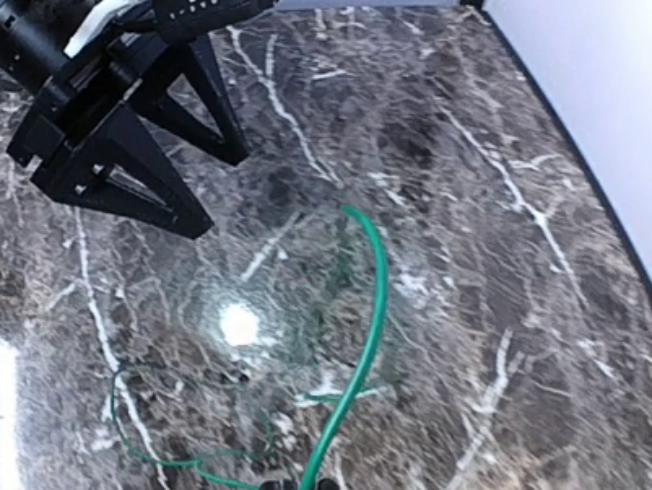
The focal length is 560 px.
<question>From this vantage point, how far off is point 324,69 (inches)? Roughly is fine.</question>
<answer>Maybe 24 inches.</answer>
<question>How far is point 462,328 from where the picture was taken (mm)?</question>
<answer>454 millimeters from the camera.</answer>
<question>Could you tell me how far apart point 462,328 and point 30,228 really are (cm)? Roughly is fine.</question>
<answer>39 centimeters or so.</answer>
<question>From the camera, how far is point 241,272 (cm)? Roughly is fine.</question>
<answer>Maybe 46 centimeters.</answer>
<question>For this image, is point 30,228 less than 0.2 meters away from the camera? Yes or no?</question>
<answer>No</answer>
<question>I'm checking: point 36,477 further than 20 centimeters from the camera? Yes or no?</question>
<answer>Yes</answer>
